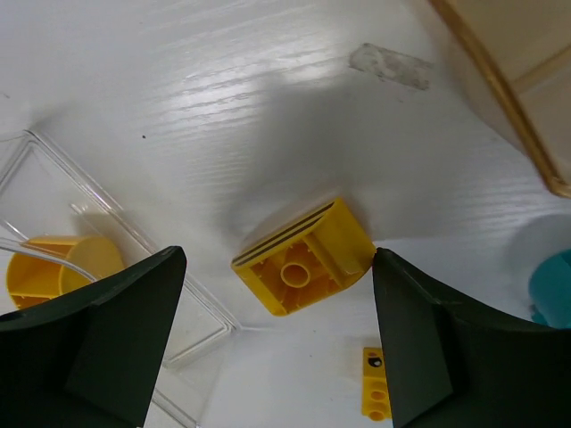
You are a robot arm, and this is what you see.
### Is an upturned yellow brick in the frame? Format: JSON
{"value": true}

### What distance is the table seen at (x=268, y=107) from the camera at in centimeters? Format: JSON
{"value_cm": 14.4}

